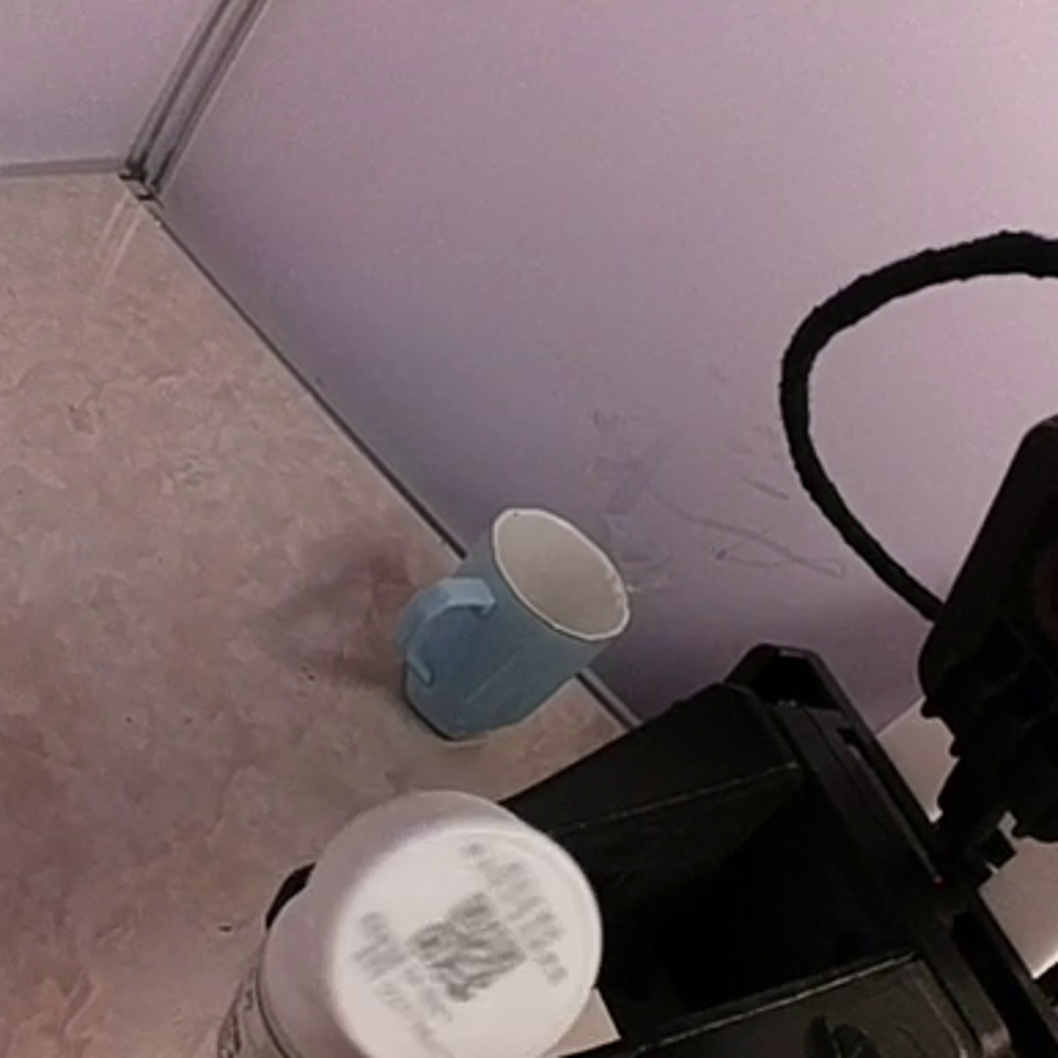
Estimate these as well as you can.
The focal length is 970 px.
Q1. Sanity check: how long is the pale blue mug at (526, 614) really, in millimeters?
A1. 127 mm

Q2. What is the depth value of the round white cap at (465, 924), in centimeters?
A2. 8.8 cm

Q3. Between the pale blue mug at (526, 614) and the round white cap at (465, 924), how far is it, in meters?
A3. 0.353 m

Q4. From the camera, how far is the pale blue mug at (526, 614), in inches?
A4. 17.3 in

